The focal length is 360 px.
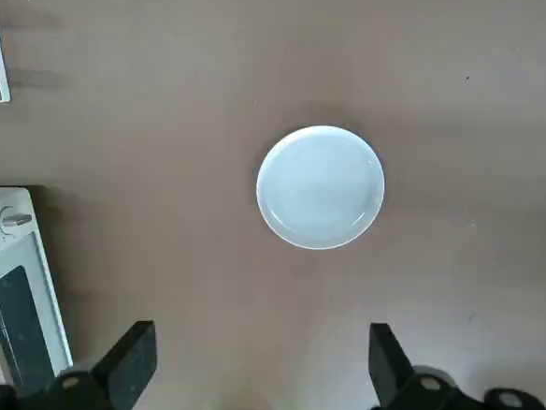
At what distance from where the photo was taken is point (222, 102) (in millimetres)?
511

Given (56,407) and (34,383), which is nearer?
(56,407)

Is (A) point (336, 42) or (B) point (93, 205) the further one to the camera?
(B) point (93, 205)

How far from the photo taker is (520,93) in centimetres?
50.1

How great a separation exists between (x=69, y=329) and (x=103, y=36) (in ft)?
1.565

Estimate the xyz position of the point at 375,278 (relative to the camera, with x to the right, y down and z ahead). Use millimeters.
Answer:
(170, 122, 595)

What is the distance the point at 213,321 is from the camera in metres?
0.623

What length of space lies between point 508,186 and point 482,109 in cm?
12.9

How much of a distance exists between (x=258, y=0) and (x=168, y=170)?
263 millimetres

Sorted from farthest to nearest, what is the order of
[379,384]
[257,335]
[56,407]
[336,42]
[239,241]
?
[257,335], [239,241], [336,42], [379,384], [56,407]

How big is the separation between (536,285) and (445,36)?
43.6cm

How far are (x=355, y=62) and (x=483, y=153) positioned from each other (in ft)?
0.771

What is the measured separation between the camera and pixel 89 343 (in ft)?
2.097

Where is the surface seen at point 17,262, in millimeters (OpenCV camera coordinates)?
(-349, 79, 500)

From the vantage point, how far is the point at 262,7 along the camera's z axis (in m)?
0.474

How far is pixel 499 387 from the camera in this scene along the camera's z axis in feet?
2.175

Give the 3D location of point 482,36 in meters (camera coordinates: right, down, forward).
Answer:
(0.283, -0.227, 0.480)

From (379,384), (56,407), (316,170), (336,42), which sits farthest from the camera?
(316,170)

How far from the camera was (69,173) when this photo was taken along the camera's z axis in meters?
0.545

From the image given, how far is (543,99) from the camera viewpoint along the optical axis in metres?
0.503

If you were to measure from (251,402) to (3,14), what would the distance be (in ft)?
2.359

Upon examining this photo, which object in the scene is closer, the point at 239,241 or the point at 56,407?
the point at 56,407

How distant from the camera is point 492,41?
48.1cm
